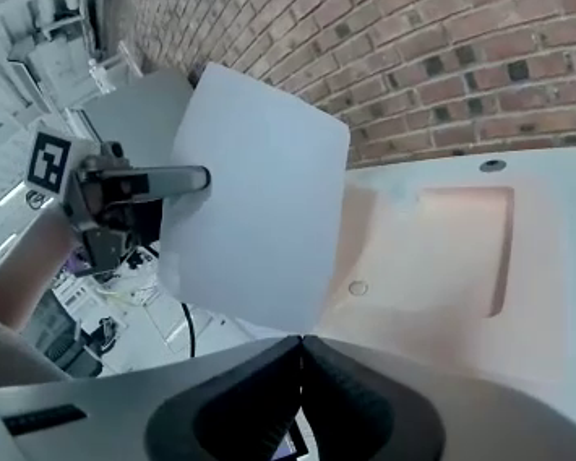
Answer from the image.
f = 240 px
The Euclidean distance from the paper seen at x=253, y=200 to the tray seen at x=443, y=250 measures 29.0 cm.
A string stretched from the spot at pixel x=391, y=127 to the spot at pixel x=481, y=86 would measure 26.1 cm.
The camera sees the tray seen at x=443, y=250 at a depth of 33.4 cm.
The distance separating the spot at pixel x=472, y=65 and the spot at pixel x=427, y=232 is roughly 38.9 cm.
The depth of the spot at pixel x=180, y=169 is 23.0 cm.
